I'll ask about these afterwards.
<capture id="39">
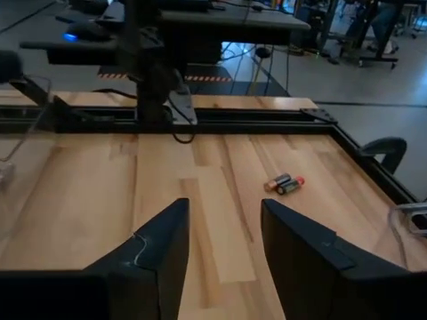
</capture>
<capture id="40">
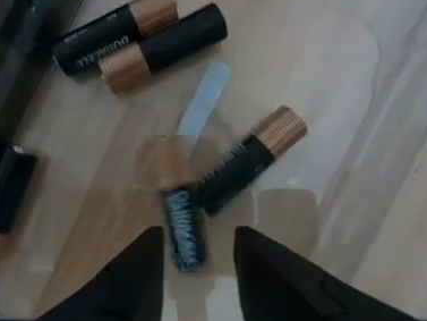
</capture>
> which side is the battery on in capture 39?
Right.
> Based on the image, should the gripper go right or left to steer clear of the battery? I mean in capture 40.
Right.
